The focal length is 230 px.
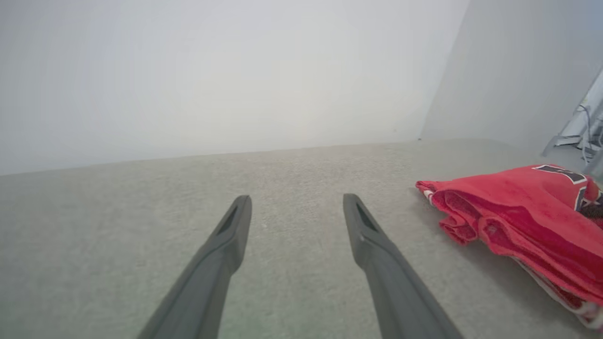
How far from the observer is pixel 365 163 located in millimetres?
323

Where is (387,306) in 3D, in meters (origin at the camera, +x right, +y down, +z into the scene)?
(0.024, 0.040, 0.062)

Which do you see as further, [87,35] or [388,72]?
[388,72]

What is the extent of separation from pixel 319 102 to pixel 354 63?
0.115 meters

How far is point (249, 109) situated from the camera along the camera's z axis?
503 millimetres

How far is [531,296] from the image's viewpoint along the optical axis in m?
0.165

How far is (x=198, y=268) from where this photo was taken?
0.069m

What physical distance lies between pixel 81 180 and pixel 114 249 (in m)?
0.142

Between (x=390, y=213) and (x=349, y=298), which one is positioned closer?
(x=349, y=298)

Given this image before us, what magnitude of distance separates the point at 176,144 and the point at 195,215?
33.2cm

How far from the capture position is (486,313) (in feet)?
0.507

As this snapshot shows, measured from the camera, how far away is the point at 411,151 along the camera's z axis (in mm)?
369

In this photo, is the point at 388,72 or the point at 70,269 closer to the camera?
the point at 70,269

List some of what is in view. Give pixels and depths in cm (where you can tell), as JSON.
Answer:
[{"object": "pale wall", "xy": [211, 70], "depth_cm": 44.3}, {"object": "garment", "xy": [517, 211]}]

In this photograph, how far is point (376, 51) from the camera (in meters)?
0.518

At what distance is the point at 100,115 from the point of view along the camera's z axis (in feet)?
1.338

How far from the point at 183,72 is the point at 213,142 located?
0.502 feet

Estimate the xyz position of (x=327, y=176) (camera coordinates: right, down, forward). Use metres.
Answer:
(0.033, 0.017, 0.285)
